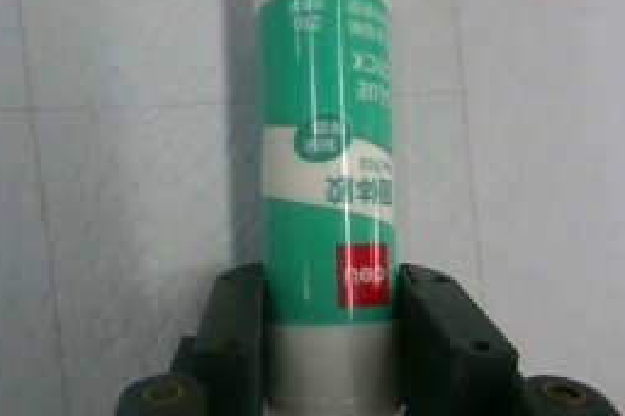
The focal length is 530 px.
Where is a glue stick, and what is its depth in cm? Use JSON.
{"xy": [322, 25], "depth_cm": 7.9}
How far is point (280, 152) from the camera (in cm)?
8.2
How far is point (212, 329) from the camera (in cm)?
7.4
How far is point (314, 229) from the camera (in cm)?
8.1
